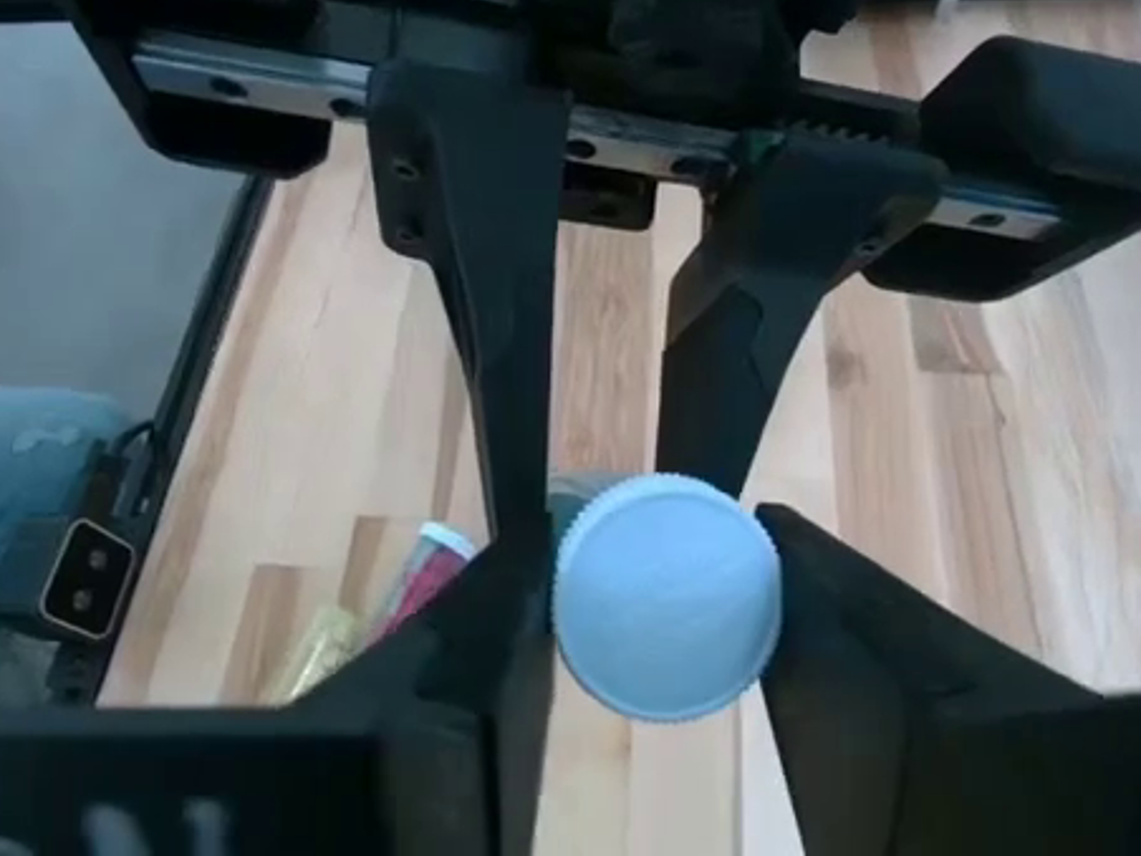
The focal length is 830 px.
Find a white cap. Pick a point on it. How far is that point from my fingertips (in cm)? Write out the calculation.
Where the fingertips would meet: at (648, 549), depth ≈ 10.9 cm
White cap: at (667, 587), depth ≈ 8.9 cm
Ahead = object depth - fingertip depth = 8.9 - 10.9 = -2.0 cm
Right of the fingertips ≈ 0.0 cm
Down from the fingertips ≈ 0.1 cm
Straight-line distance = √(ahead² + right² + down²) = √((-2.0)² + 0.0² + 0.1²) = 2.0 cm
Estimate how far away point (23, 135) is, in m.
1.743
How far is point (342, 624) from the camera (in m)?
0.359
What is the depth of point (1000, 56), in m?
0.137
